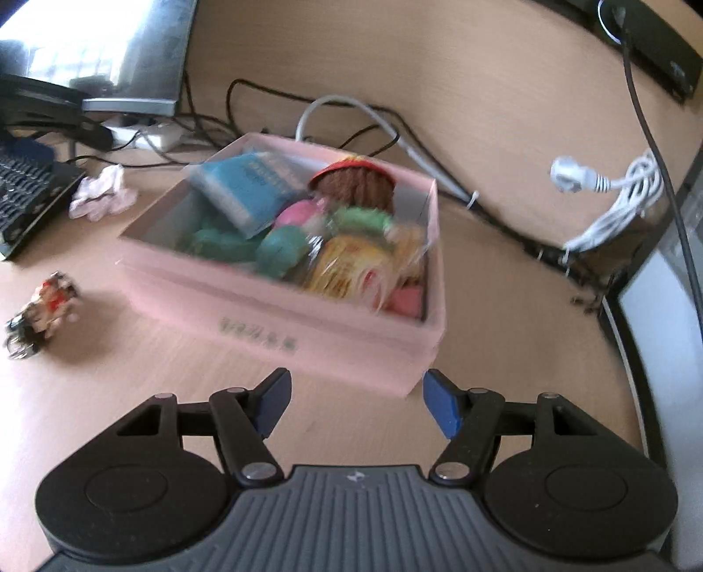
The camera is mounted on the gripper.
### Where along the depth axis is the spot at 375,67, counting from the camera? Tell me briefly.
From the lens, the spot at 375,67 is about 30.9 centimeters away.

### How far from the camera would you say the counter located at 132,395 is? Tell me briefly.
Looking through the camera, the counter located at 132,395 is about 17.1 centimeters away.

